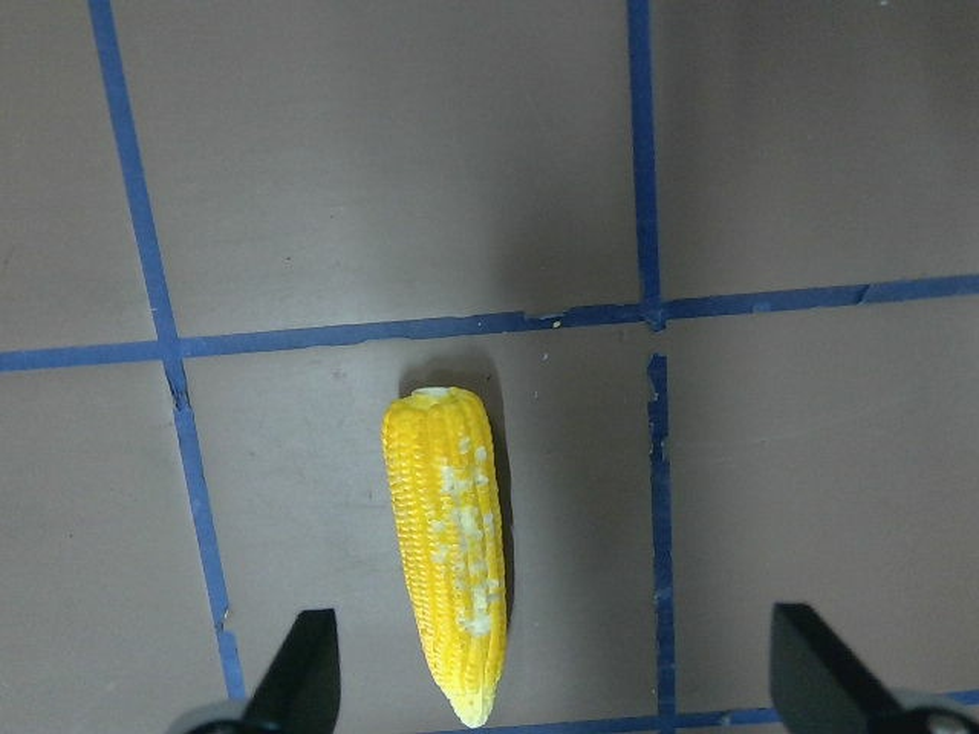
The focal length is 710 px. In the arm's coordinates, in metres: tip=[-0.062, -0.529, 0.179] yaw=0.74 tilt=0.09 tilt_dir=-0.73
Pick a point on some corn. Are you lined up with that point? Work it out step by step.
Corn: pixel (436, 436)
Where the gripper would land: (516, 401)
Offset right in the image ≈ -0.037 m
Offset up in the image ≈ -0.004 m
Image right, in the arm's axes = (cos(yaw), sin(yaw)) = (cos(0.74), sin(0.74)) = (0.738, 0.674)
Image up, in the arm's axes = (-sin(yaw), cos(yaw)) = (-0.674, 0.738)
Move = offset right × image right + offset up × image up = -0.037 × (0.738, 0.674) + (-0.004) × (-0.674, 0.738) = (-0.025, -0.028) m
Goal = tip + move = (-0.062, -0.529) + (-0.025, -0.028) = (-0.087, -0.557) m
Length of the move = √((-0.025)² + (-0.028)²) = 0.038 m
Lined up (within 0.02 m)? 0.038 ≥ 0.02, so no
